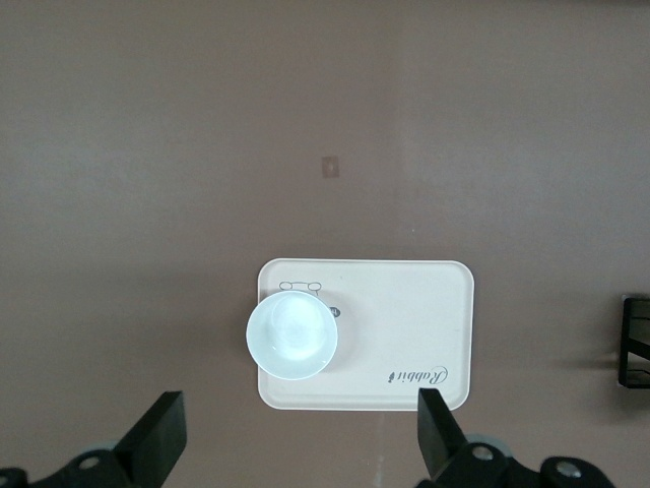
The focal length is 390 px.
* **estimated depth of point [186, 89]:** 55 cm
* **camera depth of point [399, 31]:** 54 cm
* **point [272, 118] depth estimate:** 55 cm
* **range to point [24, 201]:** 56 cm
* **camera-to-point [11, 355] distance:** 57 cm
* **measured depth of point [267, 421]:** 58 cm
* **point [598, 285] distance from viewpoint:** 56 cm
